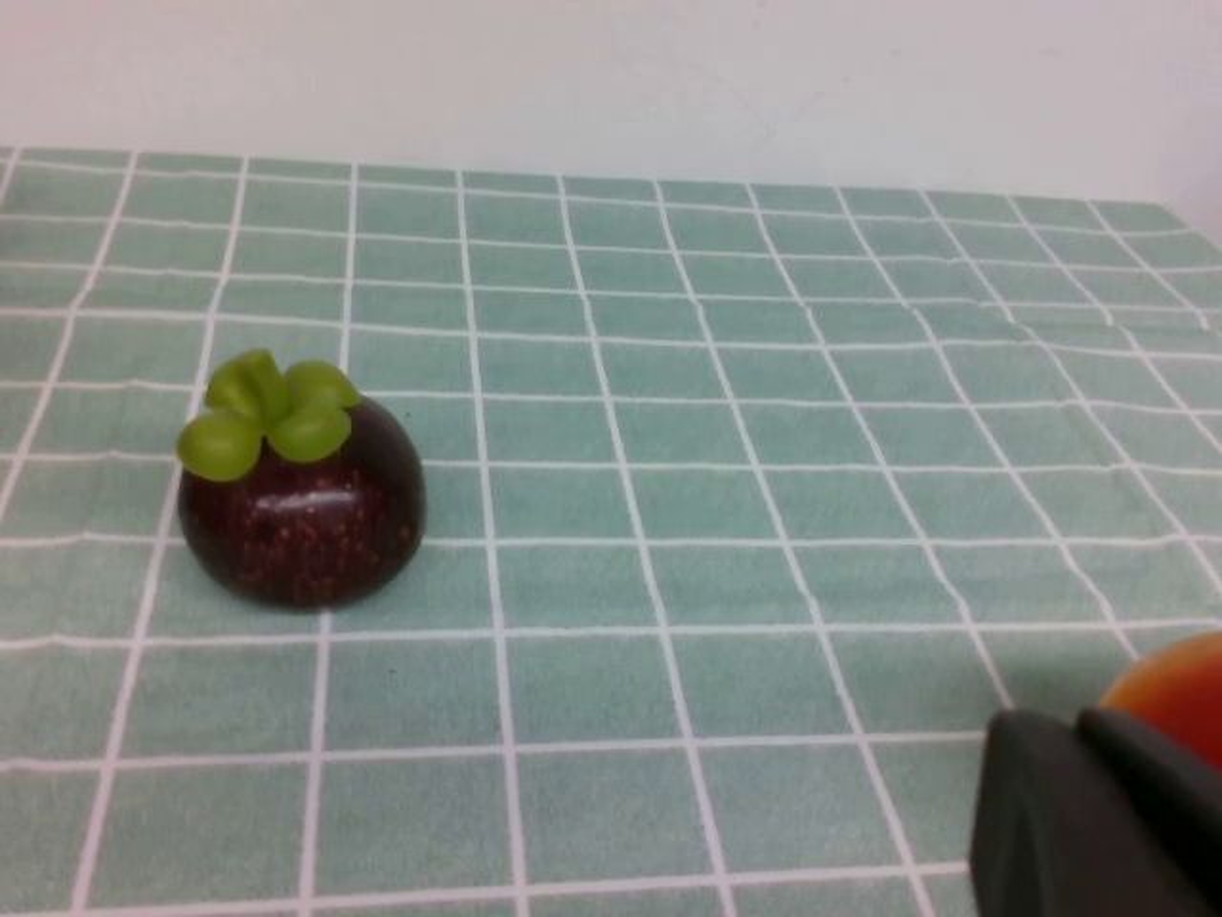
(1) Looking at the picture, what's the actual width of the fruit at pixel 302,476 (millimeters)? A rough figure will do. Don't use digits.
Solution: sixty-five millimetres
